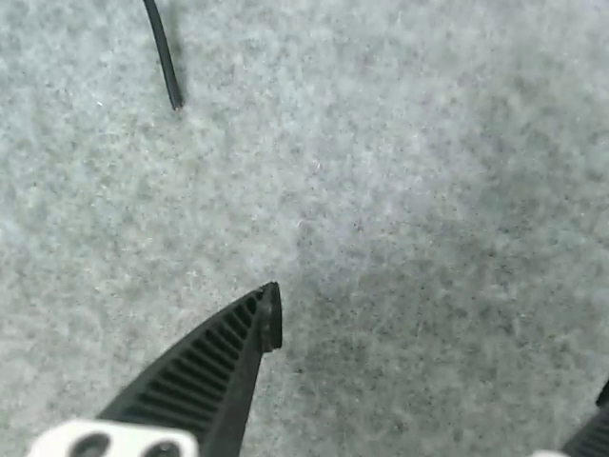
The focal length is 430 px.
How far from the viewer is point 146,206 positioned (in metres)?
0.142

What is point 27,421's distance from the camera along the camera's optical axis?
0.134 m

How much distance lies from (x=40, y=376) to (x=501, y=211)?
0.156 meters

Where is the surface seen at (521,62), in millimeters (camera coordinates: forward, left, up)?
(144, -74, 54)

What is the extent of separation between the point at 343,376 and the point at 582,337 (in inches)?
3.06

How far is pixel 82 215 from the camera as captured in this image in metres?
0.144

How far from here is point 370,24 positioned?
144 millimetres

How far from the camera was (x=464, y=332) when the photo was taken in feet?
0.450

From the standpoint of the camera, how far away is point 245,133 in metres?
0.141

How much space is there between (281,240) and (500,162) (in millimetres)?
76

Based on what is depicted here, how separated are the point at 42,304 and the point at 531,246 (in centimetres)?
15.9

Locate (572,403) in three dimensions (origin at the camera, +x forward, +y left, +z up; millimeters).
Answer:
(136, -86, -56)

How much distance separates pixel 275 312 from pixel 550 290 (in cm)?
9.0

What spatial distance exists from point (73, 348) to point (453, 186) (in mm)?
133

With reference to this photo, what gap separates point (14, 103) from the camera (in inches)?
5.87

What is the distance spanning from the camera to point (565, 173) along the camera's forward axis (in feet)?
0.466

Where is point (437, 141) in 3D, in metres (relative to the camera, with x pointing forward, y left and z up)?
(0.142, -0.045, 0.027)

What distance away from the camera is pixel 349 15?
5.67 inches
